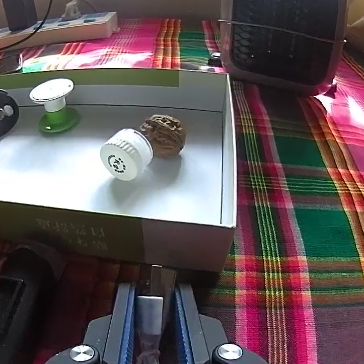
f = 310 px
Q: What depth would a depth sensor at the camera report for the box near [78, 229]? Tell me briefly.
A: The box near [78, 229] sits about 132 millimeters away.
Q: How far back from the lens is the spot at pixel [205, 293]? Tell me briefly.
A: I'd estimate 138 millimeters.
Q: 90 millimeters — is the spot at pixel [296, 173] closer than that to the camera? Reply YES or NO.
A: NO
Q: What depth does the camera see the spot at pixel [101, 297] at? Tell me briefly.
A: I'd estimate 134 millimeters.
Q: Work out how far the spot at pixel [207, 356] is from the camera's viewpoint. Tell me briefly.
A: The camera is 75 millimeters from the spot at pixel [207, 356].
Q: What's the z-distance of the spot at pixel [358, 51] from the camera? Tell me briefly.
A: It's about 463 millimeters away.
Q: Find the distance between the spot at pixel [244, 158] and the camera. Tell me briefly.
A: 212 millimeters from the camera.
